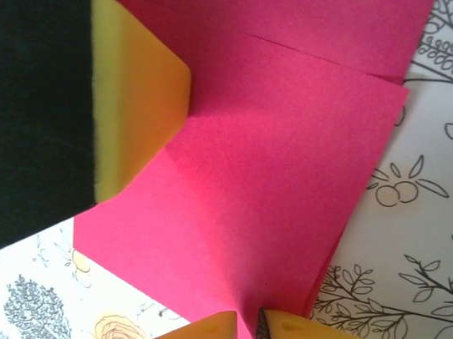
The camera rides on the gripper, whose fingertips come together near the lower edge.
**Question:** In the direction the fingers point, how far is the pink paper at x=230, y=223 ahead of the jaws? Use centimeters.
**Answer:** 1.3

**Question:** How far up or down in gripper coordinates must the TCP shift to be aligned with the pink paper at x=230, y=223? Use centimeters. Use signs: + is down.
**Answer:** -2.6

